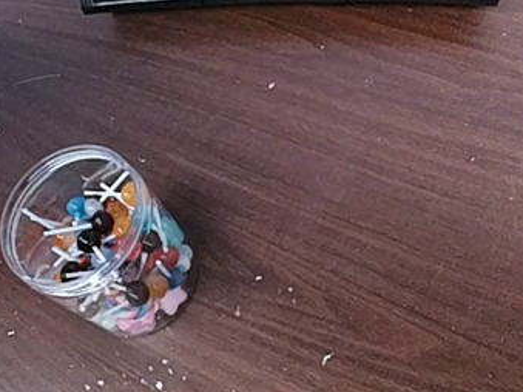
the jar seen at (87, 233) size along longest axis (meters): 0.12
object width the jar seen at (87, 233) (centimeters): 8
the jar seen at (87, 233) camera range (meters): 0.29
